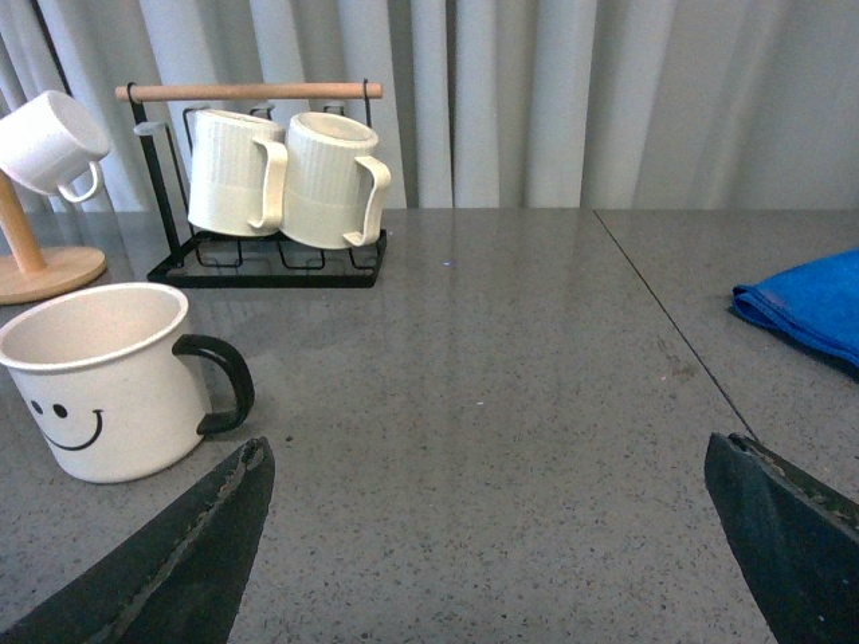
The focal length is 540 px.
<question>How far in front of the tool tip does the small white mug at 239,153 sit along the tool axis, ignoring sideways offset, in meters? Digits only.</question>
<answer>0.394</answer>
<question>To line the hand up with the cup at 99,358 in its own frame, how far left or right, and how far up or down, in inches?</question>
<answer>left 6.7; down 2.9</answer>
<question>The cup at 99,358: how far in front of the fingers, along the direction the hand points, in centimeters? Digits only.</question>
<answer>14.2</answer>
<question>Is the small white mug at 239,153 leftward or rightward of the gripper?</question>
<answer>left</answer>
